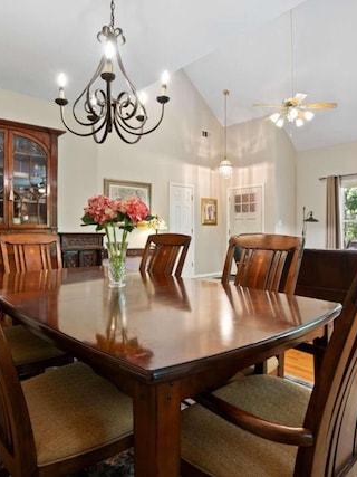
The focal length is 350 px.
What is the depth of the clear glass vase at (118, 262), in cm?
177.6
